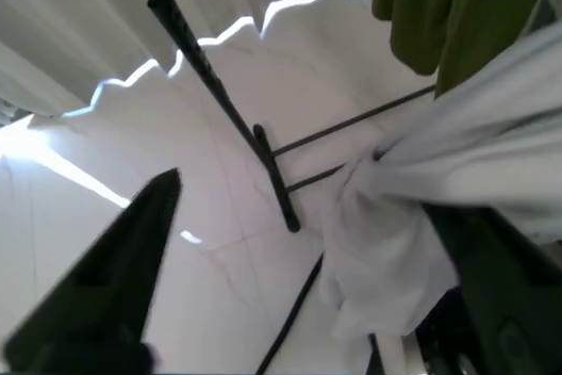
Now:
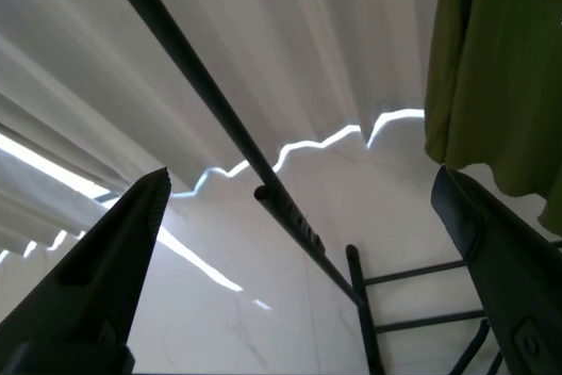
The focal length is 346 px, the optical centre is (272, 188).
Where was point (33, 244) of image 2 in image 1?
out of view
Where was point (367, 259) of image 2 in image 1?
[273, 134]
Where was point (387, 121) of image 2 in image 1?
[278, 11]
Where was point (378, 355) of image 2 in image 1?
[292, 209]
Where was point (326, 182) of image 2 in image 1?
[226, 75]
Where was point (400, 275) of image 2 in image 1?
[303, 142]
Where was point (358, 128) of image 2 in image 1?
[250, 19]
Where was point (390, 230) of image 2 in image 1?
[290, 107]
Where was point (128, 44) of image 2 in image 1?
out of view
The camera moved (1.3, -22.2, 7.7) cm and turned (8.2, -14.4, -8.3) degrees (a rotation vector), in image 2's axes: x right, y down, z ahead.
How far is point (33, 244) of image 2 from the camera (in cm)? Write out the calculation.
Match in image 1: out of view, so can't triangulate
Depth ≈ 180.4 cm
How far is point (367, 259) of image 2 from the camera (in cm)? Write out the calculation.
Match in image 1: (273, 134)
Lens distortion: small
Without the rotation = (273, 134) rotated by (-8.2, 14.4, 8.3) degrees = (366, 190)
Shift in y = 190 − 259 = -69 px
Pixels from centre = 190 − 188 = 2 px
Depth = (focal length × move down − pixels from centre × move ahead) / shift = (346 × (-22.2) − 2 × 7.7) / (-69) = (-7681.2 − 15.4) / (-69) = -7696.6 / (-69) = 111.5 cm
